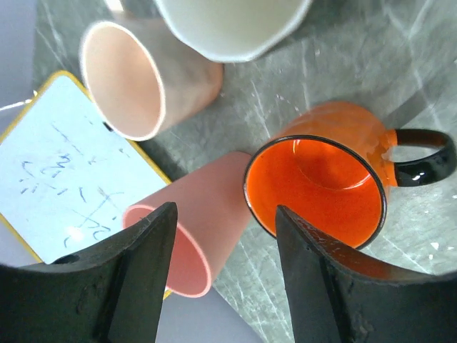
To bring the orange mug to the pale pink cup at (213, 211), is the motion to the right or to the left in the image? Left
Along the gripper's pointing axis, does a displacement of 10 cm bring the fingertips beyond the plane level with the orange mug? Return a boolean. True
